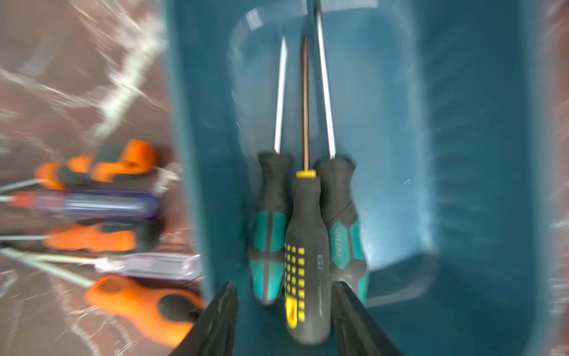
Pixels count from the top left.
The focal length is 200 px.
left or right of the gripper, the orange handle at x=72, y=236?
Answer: Left
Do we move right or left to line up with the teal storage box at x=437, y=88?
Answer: Right
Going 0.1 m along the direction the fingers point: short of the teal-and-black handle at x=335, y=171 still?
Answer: No
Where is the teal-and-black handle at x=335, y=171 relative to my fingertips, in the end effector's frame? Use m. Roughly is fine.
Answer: Right: 0.03 m, then up: 0.03 m, then forward: 0.06 m
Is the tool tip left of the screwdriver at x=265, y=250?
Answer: No
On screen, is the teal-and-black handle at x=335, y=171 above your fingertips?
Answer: Yes
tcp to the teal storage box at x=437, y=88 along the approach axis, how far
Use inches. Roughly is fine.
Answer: 3 in
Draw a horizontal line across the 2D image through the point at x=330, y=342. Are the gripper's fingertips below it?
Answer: No
